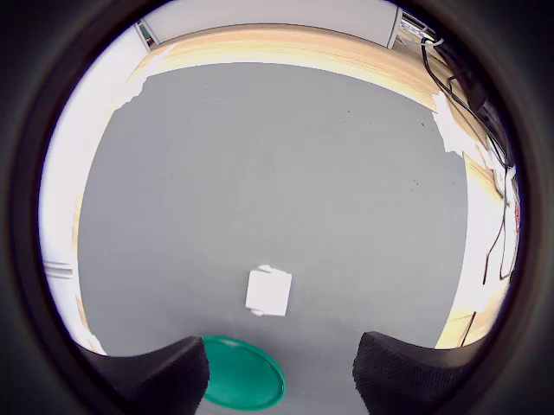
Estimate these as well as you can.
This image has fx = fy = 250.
### Give me the range from the camera to the lid seen at 239,374. Round it.
13cm

### How far is the lid seen at 239,374 away from the terminal seen at 267,292? Round it.
7cm

### How far off is the terminal seen at 267,292 from whoever took this picture? Round it.
15cm

